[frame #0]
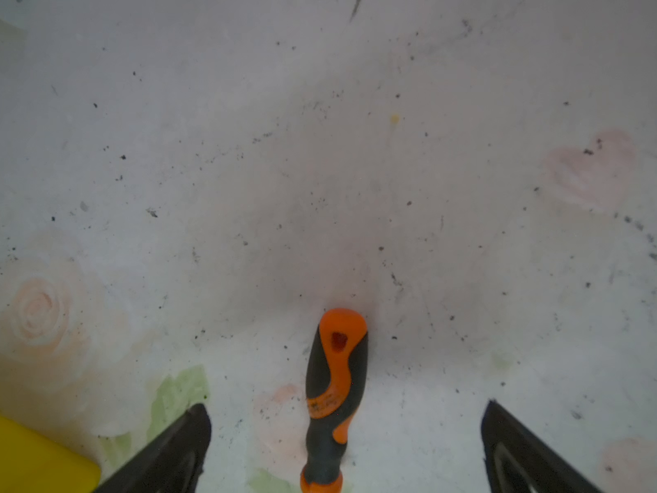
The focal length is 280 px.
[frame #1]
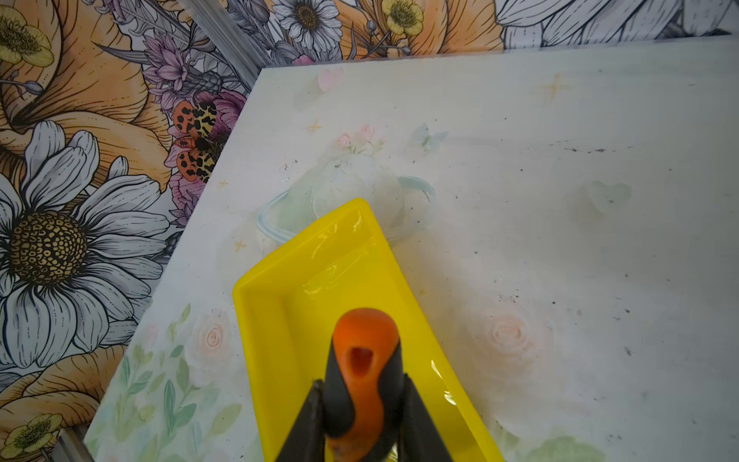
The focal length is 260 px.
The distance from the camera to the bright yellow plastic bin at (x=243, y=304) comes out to 291 mm.
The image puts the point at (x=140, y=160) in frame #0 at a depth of 143 mm.
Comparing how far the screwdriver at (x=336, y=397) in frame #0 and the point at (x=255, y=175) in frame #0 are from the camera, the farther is the point at (x=255, y=175) in frame #0.
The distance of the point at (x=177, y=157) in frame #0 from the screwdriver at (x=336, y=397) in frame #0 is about 127 mm.
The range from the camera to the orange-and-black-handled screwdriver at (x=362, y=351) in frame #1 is 75 mm.
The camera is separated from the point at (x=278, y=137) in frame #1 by 454 mm.
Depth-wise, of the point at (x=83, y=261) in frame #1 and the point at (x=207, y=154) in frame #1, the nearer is the point at (x=83, y=261) in frame #1.
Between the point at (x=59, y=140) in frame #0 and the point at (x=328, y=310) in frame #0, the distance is 158 mm.
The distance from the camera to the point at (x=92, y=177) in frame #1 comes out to 414 mm.
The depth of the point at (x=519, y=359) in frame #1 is 234 mm.
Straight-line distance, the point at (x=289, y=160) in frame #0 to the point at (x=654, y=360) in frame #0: 179 mm.
